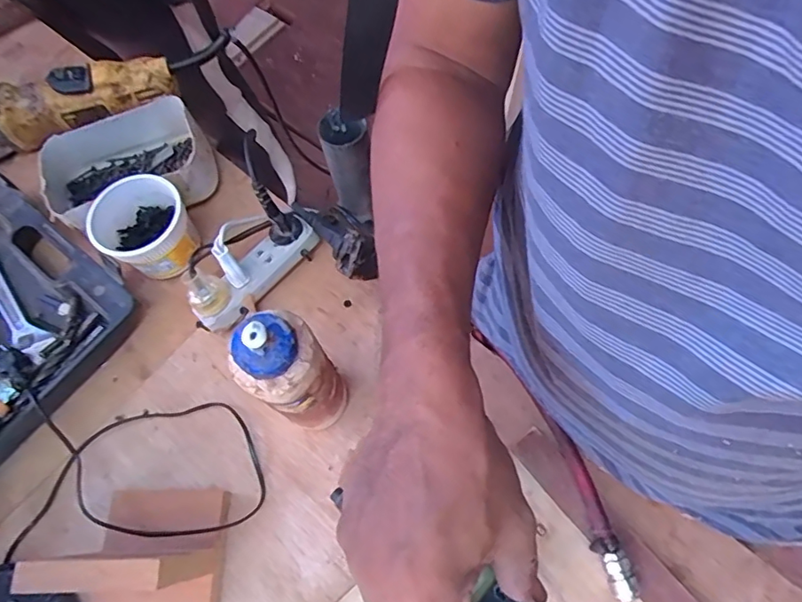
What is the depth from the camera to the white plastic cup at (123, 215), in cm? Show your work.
Edge pixels: (96, 197), (197, 248)
True size parallel to the image plane ≈ 11.9 cm
Size in the image = √((197 - 96)² + (248 - 197)²) = 113 px
Focal length ≈ 540 px
Distance from the camera = focal length · true size / size in the image = 540 · 11.9 / 113 = 56.9 cm
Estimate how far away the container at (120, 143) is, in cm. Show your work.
Edge pixels: (43, 200), (208, 139)
True size parallel to the image plane ≈ 20.3 cm
Size in the image = √((208 - 43)² + (200 - 139)²) = 176 px
Distance from the camera = focal length · true size / size in the image = 540 · 20.3 / 176 = 62.3 cm
